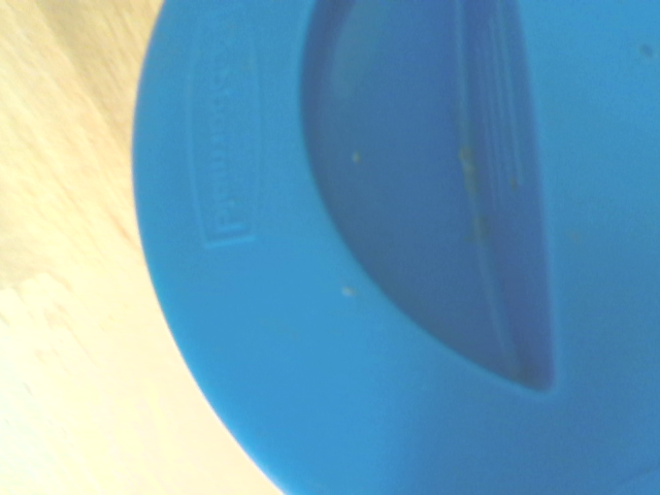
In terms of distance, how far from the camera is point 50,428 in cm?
37.1

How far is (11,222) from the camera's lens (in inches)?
11.88

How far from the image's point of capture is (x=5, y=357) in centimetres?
33.8

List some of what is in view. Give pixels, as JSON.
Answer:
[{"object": "blue lid", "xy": [392, 259]}]

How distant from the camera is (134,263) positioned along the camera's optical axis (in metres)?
0.331

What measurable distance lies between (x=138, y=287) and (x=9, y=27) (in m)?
0.140

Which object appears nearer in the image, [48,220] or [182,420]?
[48,220]

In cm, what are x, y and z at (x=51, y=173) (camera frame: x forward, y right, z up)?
(29.6, -13.1, 3.2)

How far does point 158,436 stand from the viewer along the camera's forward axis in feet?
1.303

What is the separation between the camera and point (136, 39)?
10.85 inches

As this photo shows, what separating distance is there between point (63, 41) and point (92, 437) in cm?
23.7

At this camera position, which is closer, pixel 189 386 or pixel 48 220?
pixel 48 220

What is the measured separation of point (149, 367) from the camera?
367mm

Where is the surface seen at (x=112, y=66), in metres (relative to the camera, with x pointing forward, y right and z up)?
(0.279, -0.097, 0.078)

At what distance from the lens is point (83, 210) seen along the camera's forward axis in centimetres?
30.9

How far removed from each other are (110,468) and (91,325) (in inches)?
4.54

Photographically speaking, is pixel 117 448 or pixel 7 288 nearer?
pixel 7 288
